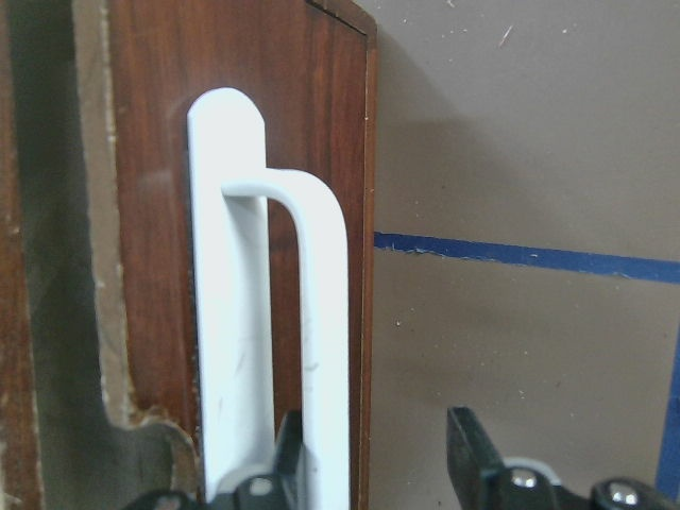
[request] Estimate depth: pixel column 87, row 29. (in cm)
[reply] 10.6 centimetres
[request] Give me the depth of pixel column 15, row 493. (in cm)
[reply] 12.3 centimetres
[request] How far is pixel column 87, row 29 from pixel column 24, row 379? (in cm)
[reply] 8.5 centimetres
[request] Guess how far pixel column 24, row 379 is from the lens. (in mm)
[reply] 123 millimetres
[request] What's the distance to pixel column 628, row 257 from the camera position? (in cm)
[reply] 22.6 centimetres
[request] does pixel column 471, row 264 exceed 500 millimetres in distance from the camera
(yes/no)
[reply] No
